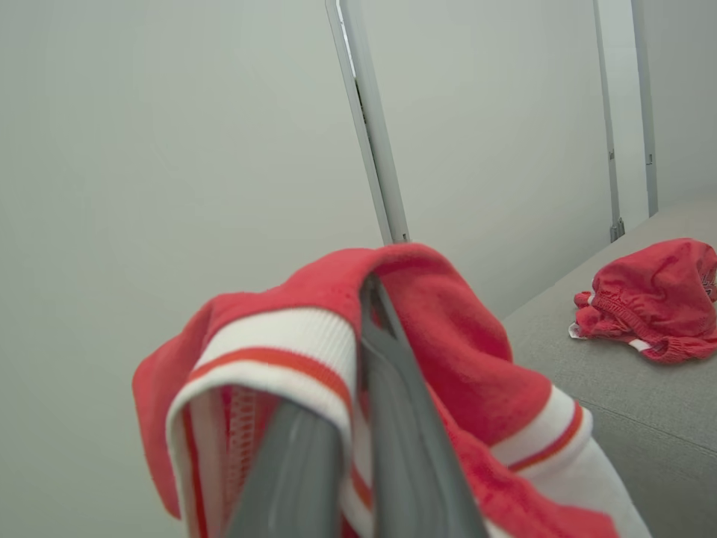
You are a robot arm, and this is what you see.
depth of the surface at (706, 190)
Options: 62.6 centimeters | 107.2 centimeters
107.2 centimeters
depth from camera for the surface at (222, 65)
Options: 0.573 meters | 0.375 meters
0.573 meters
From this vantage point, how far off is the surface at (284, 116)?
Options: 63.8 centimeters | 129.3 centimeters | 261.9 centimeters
63.8 centimeters
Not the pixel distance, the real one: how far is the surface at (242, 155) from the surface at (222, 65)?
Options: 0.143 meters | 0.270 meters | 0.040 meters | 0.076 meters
0.143 meters
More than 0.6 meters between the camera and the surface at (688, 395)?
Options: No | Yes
No
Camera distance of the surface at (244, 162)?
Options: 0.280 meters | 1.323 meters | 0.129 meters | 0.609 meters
0.609 meters
